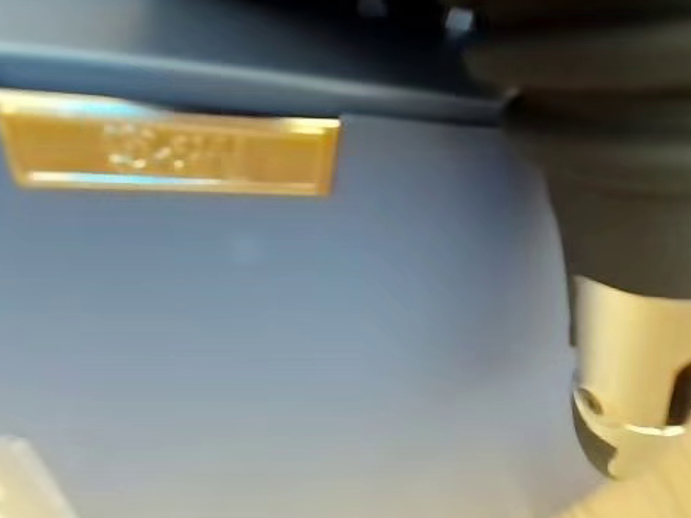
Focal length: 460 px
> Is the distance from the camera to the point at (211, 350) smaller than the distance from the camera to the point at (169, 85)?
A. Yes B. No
B
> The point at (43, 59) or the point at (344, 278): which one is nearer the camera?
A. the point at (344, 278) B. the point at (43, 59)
B
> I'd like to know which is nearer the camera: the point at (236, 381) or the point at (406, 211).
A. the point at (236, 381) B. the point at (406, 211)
B
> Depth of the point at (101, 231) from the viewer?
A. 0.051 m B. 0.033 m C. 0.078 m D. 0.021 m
C
